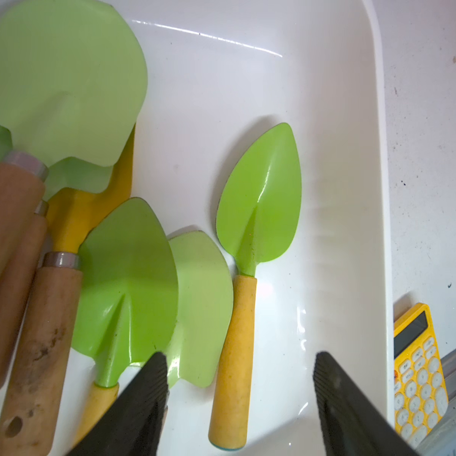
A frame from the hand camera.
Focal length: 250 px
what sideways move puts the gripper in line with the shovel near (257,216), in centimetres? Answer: 1.3 centimetres to the right
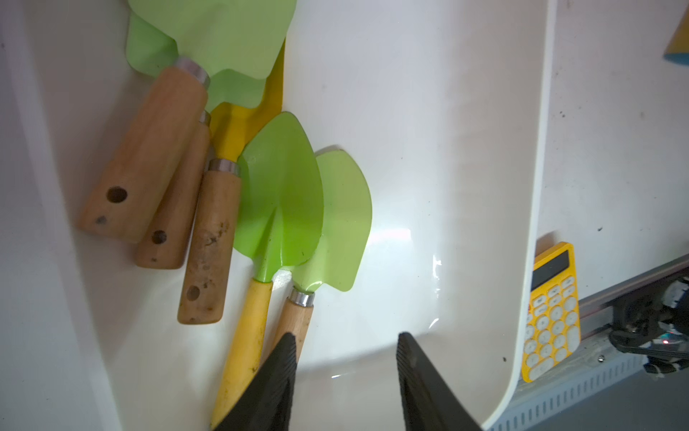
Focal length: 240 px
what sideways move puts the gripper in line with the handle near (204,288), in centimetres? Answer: 7.4 centimetres to the left
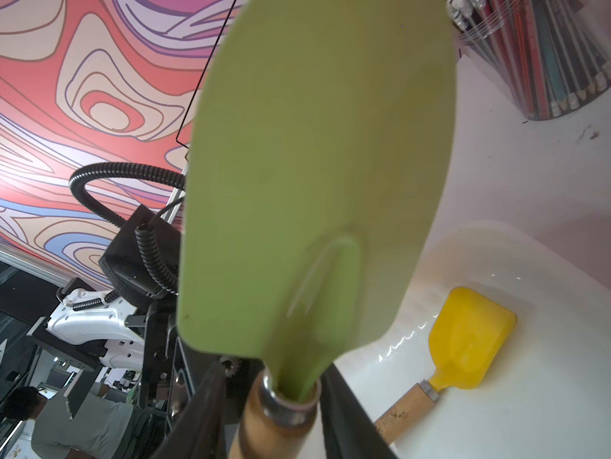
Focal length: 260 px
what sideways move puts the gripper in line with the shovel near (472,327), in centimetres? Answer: 19.9 centimetres to the right
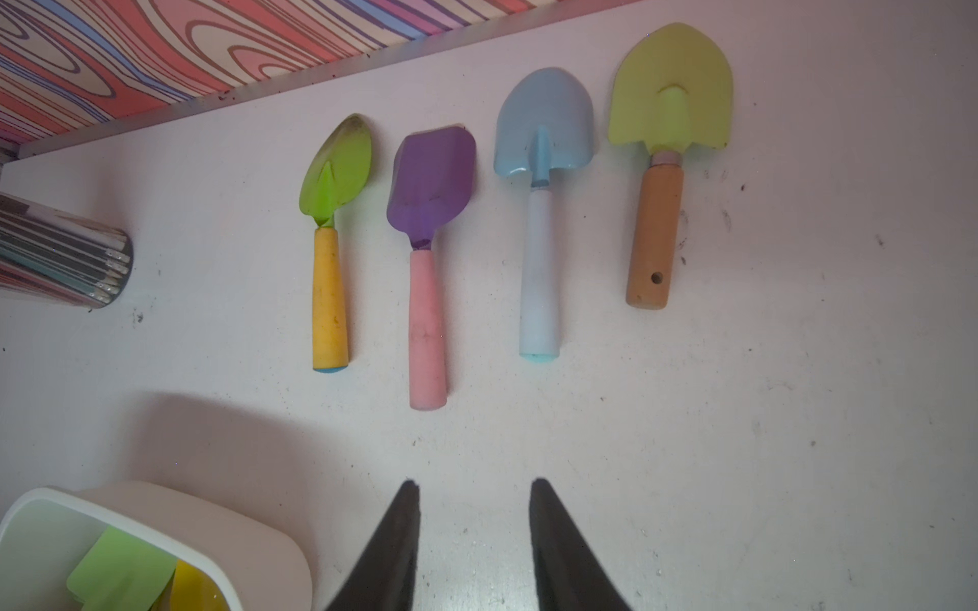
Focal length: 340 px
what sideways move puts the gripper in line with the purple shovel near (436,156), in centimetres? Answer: 3.0 centimetres to the left
